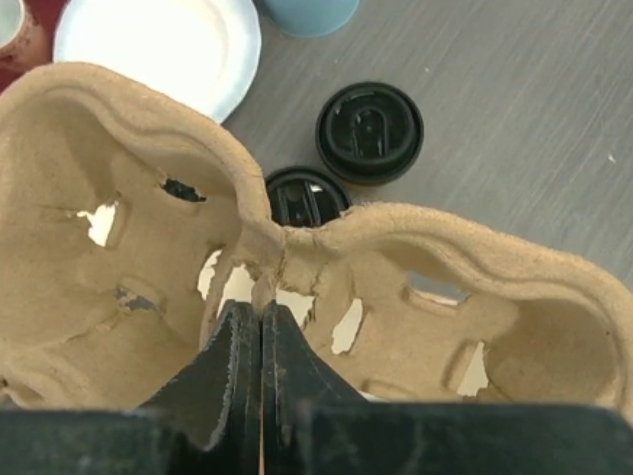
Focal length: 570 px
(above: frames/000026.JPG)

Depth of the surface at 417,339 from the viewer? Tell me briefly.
Depth: 192 millimetres.

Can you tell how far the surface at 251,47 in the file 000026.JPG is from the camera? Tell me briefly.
I'd estimate 545 millimetres.

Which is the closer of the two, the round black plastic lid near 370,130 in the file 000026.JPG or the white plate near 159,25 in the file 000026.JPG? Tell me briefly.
Looks like the round black plastic lid.

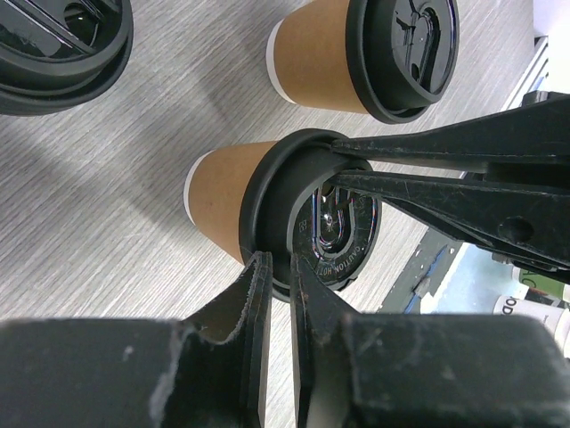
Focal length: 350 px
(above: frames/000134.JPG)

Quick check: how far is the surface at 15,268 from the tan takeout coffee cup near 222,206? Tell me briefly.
Close to 109 millimetres.

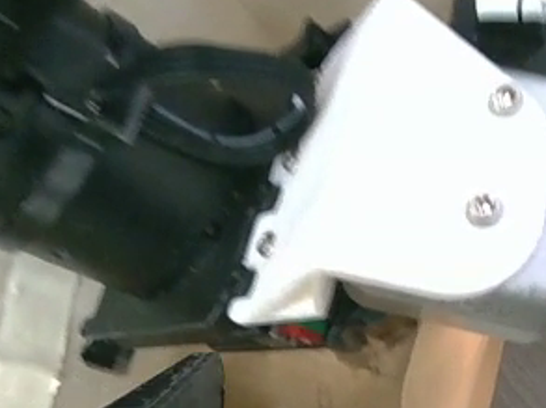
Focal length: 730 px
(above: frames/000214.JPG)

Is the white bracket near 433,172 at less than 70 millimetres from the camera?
Nope

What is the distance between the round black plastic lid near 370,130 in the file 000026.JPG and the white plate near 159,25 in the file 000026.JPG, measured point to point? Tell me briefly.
Somewhere around 270 millimetres.

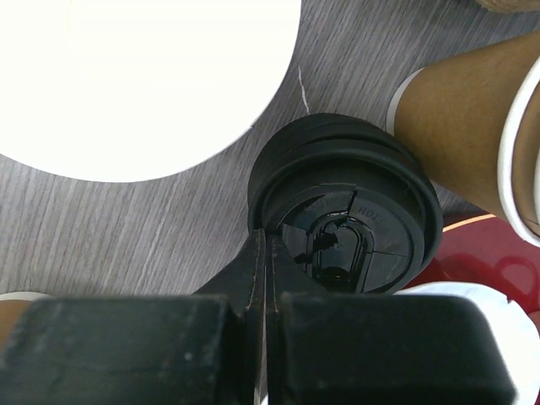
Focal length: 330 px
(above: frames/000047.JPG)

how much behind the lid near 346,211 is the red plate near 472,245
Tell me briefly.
The red plate near 472,245 is 95 millimetres farther back.

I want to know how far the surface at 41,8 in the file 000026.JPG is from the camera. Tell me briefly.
590 millimetres.

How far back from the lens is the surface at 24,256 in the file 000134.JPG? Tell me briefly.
It's roughly 173 millimetres from the lens.

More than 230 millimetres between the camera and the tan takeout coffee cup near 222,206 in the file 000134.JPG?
Nope

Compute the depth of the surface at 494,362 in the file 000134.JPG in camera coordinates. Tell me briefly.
I'd say 32 millimetres.

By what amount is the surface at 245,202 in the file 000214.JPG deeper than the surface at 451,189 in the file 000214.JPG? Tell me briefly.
Close to 54 millimetres.

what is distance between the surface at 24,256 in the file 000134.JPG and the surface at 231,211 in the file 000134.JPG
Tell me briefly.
I get 110 millimetres.

